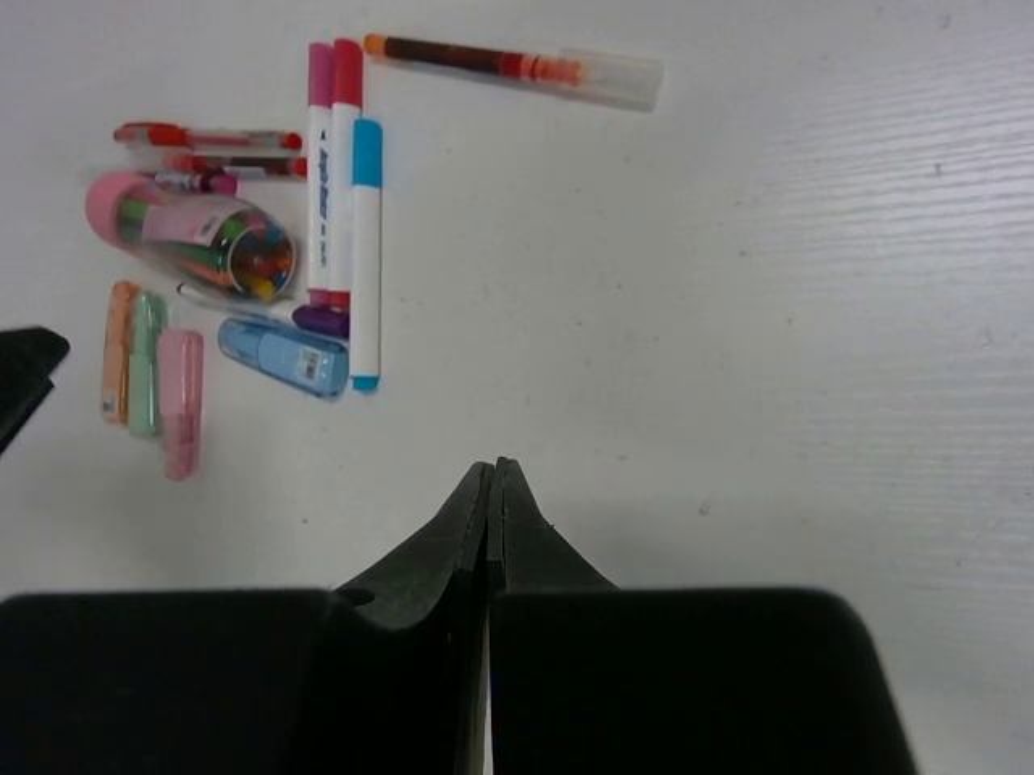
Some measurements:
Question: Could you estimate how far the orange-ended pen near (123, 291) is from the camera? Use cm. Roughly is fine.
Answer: 37

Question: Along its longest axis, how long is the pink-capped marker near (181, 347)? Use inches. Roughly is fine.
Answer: 3

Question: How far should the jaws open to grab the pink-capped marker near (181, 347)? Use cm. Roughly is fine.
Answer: 2

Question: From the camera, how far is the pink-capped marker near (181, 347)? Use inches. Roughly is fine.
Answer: 14

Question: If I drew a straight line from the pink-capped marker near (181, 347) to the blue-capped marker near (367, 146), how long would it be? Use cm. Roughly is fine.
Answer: 16

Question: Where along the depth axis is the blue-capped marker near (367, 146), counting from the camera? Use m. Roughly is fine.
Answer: 0.29

